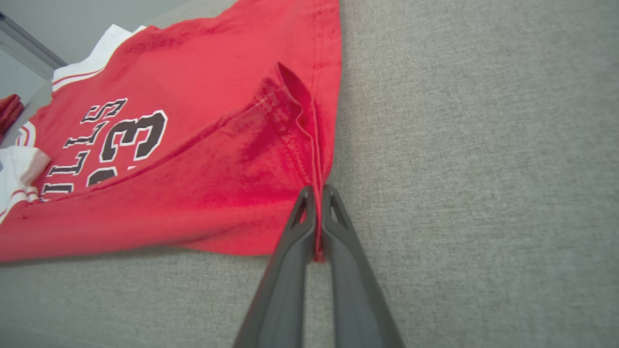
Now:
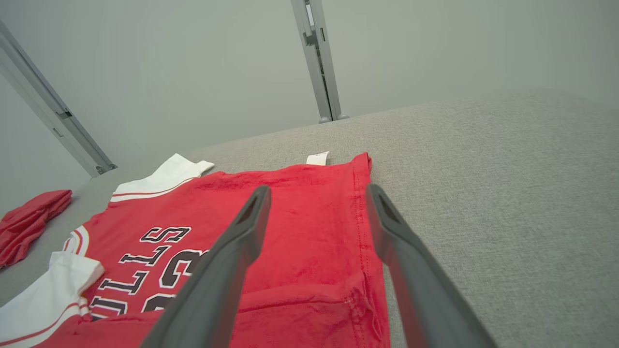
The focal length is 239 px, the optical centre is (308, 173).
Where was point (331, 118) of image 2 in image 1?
out of view
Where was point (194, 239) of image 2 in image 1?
[131, 109]
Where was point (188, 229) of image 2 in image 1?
[125, 100]
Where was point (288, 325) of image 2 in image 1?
[223, 173]
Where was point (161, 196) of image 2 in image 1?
[99, 73]
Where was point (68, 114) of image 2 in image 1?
[2, 16]
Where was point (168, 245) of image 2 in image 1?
[106, 121]
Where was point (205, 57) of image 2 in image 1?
out of view
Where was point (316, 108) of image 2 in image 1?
out of view
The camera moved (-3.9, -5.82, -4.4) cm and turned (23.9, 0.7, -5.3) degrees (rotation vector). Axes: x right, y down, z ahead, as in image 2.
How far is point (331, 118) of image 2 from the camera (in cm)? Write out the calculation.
In image 1: out of view, so can't triangulate
Depth ~ 84.2 cm
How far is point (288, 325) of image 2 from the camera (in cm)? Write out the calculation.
In image 1: (223, 173)
Lens distortion: small
With the camera's turn undone = (223, 173) rotated by (-23.9, -0.7, 5.3) degrees = (208, 270)
Shift in x = 208 - 288 = -80 px
Pixels from centre = 208 - 308 = -100 px
Depth = (focal length * move right - pixels from centre * move ahead) / shift = (239 * (-3.9) - (-100) * (-4.4)) / (-80) = (-932.1 - 440) / (-80) = -1372.1 / (-80) = 17.2 cm
